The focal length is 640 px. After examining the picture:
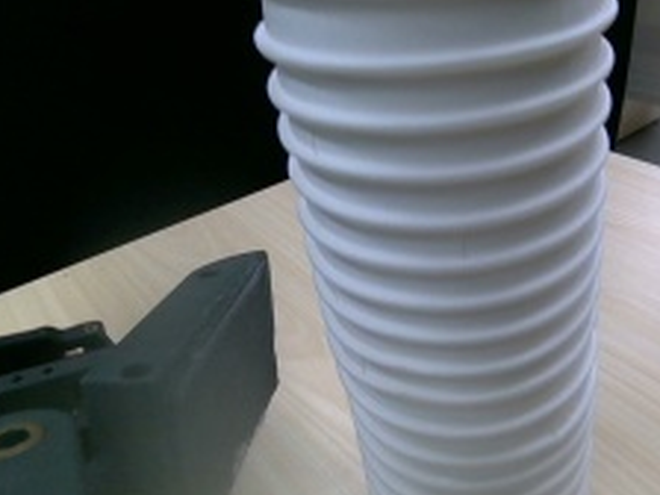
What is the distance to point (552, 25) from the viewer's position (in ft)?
0.418

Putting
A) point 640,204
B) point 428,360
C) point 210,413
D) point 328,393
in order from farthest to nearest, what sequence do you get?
1. point 640,204
2. point 328,393
3. point 428,360
4. point 210,413

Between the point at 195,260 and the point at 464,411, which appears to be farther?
the point at 195,260

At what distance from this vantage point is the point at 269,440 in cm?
34.6

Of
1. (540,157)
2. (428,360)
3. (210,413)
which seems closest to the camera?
(210,413)

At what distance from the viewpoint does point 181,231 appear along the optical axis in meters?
0.572

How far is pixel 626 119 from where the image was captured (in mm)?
2078

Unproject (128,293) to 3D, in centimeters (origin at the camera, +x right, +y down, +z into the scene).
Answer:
(-14.5, 3.4, 50.1)

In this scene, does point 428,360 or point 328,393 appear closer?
point 428,360

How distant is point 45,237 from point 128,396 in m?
1.239

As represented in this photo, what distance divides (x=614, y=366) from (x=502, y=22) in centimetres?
27.3

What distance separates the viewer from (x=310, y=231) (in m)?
0.181

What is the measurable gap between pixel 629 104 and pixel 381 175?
222.3 centimetres

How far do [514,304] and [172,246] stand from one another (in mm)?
429

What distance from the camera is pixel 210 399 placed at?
8.0 centimetres

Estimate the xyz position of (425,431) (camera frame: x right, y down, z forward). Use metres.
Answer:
(0.028, 0.054, 0.185)

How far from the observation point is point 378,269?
16.3 cm

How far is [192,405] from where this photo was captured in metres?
0.075

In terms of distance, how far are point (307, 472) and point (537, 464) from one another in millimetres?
157

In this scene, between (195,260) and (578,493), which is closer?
(578,493)

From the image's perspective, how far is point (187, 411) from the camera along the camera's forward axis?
7.3cm

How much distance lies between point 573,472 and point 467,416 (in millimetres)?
59

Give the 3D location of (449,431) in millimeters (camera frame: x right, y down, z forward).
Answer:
(35, 53, 182)
